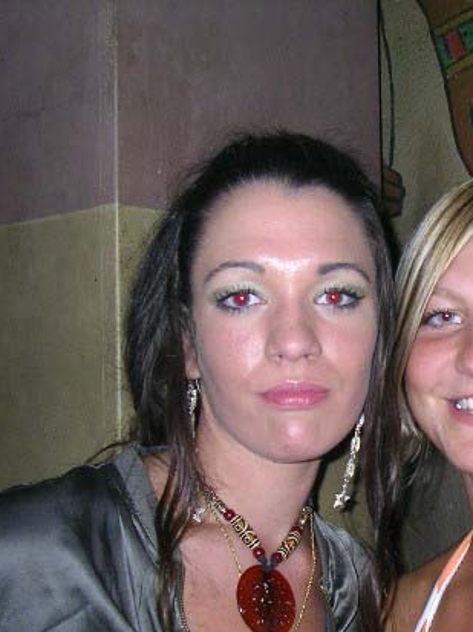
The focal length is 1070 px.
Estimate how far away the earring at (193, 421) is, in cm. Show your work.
Endpoints: (193, 379), (199, 523)
Actual size ~ 10.3 cm
Size in pixels = sqrt((199 - 193)**2 + (523 - 379)**2) = 144 px
Depth = focal length * actual size / size in pixels = 1070 * 10.3 / 144 = 76.5 cm
